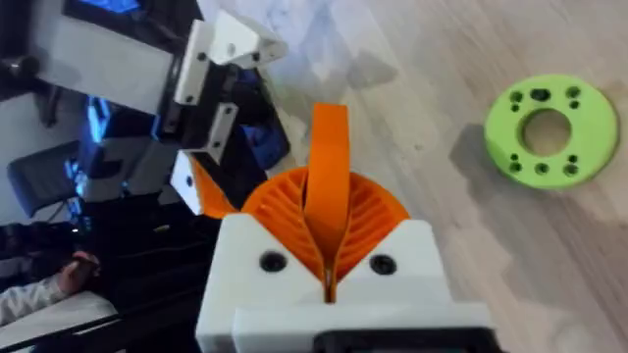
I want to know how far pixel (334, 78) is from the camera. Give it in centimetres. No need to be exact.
about 43 cm
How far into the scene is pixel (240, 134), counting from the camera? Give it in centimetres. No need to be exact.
about 55 cm
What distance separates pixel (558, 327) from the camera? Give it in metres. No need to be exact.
about 0.30 m
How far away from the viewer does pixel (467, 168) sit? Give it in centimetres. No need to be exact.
about 34 cm
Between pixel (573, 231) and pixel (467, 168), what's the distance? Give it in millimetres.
about 96 mm
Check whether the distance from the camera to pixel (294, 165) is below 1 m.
yes
